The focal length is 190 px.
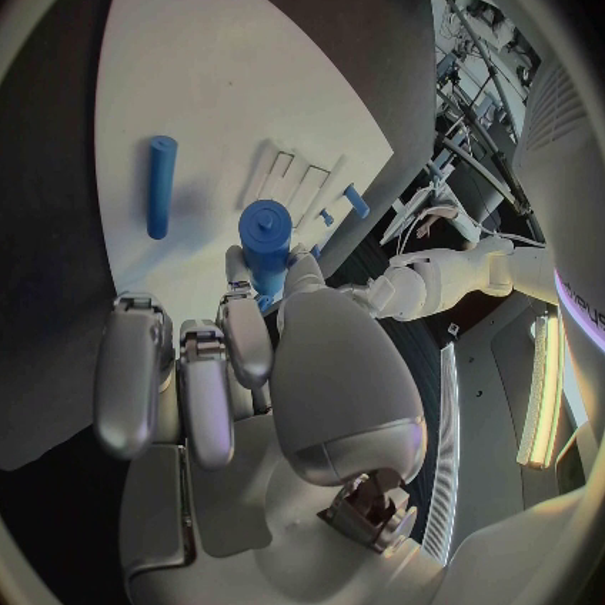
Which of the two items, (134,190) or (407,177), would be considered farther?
(407,177)

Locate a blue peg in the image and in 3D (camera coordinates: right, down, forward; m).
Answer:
[160, 189], at (-0.073, -0.048, 0.076)

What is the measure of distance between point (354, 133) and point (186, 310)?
25.6 centimetres

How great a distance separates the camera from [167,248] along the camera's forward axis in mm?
124

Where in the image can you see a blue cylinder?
(268, 239)

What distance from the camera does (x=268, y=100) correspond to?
94 millimetres

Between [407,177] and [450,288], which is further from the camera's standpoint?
[407,177]

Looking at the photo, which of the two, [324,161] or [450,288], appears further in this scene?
[450,288]

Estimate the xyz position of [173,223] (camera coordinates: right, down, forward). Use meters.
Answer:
(-0.091, -0.046, 0.112)

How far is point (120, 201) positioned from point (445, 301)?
495 mm

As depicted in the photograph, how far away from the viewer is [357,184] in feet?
0.939

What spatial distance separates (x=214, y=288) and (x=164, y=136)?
0.171 metres

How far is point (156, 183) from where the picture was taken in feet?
0.238

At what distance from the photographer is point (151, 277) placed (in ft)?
0.424

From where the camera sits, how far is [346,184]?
0.253 meters

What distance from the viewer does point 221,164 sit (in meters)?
0.108

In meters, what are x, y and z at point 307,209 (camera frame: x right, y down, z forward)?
(0.008, -0.098, 0.240)

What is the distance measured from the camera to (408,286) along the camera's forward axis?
0.342 metres

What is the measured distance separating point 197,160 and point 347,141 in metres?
0.162
